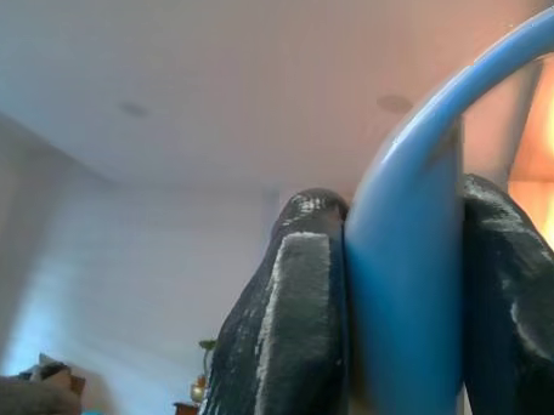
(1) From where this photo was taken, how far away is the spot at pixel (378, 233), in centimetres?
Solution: About 7.3 cm.
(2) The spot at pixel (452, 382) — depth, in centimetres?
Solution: The depth is 7.3 cm.
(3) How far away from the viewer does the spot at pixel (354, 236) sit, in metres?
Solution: About 0.075 m from the camera.
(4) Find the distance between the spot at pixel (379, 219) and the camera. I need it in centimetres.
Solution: The camera is 7.3 cm from the spot at pixel (379, 219).
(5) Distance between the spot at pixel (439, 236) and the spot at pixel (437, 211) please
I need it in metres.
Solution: Estimated: 0.004 m.
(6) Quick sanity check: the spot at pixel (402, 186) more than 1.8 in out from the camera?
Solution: yes
